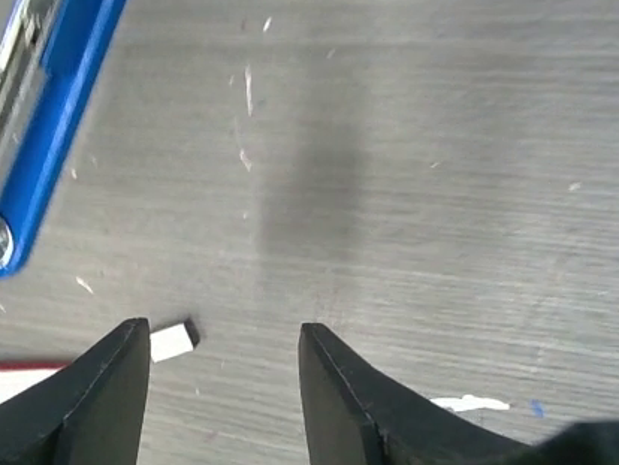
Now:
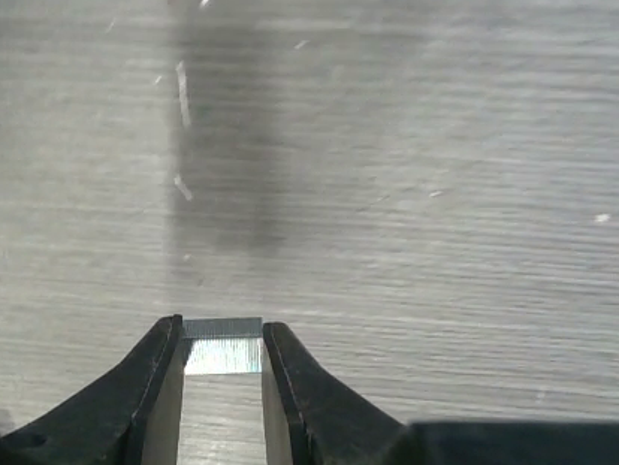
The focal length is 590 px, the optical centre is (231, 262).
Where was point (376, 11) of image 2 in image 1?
[385, 30]
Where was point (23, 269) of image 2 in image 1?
[126, 224]
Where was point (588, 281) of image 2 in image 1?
[571, 246]
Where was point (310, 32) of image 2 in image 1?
[338, 46]
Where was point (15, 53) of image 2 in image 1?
[139, 64]
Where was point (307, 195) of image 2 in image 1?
[336, 167]
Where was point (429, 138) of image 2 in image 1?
[429, 123]
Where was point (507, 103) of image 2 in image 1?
[488, 96]
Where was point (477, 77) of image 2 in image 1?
[463, 76]
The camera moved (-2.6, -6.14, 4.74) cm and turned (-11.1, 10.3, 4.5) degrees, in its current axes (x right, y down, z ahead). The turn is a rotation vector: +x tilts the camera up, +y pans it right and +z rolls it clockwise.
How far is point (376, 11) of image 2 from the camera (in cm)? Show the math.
In image 1: (385, 30)
Lens distortion: small
With the camera's turn undone = (385, 30) rotated by (11.1, -10.3, -4.5) degrees = (261, -114)
Disparity in y = -114 − 11 = -125 px
Pixels from centre = -114 − 262 = -376 px
Depth = (focal length × move down − pixels from centre × move ahead) ÷ disparity = (590 × (-6.14) − (-376) × 4.74) ÷ (-125) = (-3622.6 − (-1782.24)) ÷ (-125) = -1840.36 ÷ (-125) = 14.7 cm
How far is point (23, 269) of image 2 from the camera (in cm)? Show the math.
In image 1: (126, 224)
Lens distortion: small
With the camera's turn undone = (126, 224) rotated by (11.1, -10.3, -4.5) degrees = (-2, 115)
Disparity in y = 115 − 269 = -154 px
Pixels from centre = 115 − 262 = -147 px
Depth = (focal length × move down − pixels from centre × move ahead) ÷ disparity = (590 × (-6.14) − (-147) × 4.74) ÷ (-154) = (-3622.6 − (-696.78)) ÷ (-154) = -2925.82 ÷ (-154) = 19.0 cm
